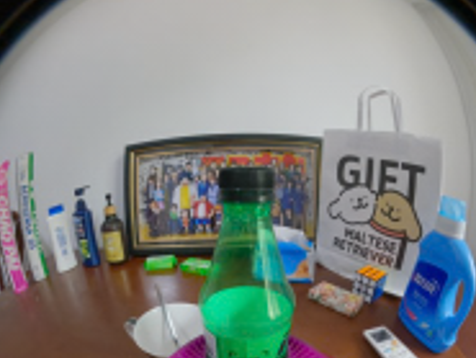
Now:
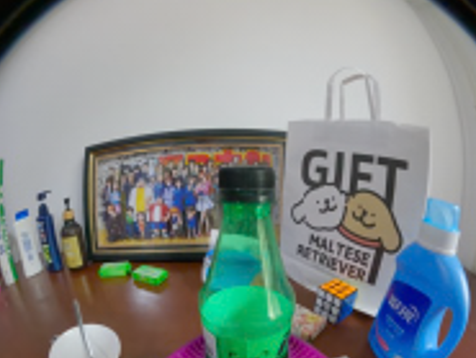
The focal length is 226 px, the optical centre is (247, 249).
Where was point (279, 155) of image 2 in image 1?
[312, 159]
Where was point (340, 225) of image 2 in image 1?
[371, 219]
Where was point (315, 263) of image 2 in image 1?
[349, 253]
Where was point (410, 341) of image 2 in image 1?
[433, 309]
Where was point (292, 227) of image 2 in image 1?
[328, 222]
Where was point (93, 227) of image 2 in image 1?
[135, 223]
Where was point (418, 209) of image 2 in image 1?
[433, 206]
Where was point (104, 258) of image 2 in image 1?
[145, 253]
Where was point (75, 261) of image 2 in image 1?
[117, 255]
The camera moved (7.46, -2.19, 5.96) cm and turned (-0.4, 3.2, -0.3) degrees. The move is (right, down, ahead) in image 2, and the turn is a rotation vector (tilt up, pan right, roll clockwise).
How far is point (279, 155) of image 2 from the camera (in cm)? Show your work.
Match in image 1: (312, 159)
Lens distortion: too large to triangulate
Estimated depth ≈ 57.7 cm
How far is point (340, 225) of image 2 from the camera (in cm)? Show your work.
Match in image 1: (371, 219)
Lens distortion: too large to triangulate
Estimated depth ≈ 39.0 cm
